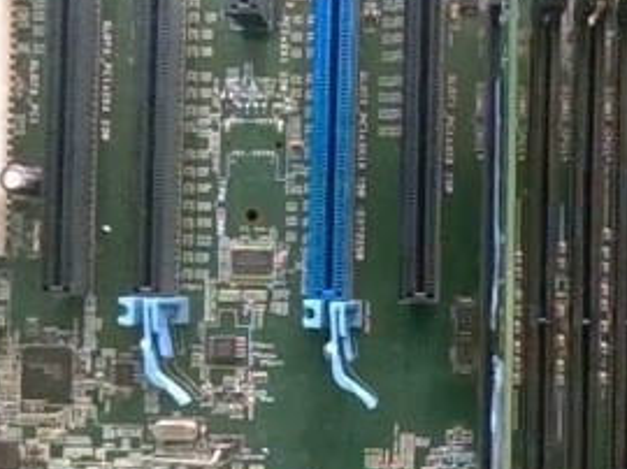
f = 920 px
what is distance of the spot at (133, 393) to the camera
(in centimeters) 22.4
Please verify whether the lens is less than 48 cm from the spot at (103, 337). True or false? True
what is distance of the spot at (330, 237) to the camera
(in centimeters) 21.3
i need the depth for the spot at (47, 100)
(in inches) 8.8
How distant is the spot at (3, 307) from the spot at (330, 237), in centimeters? 8.0
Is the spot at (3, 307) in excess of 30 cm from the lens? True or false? False
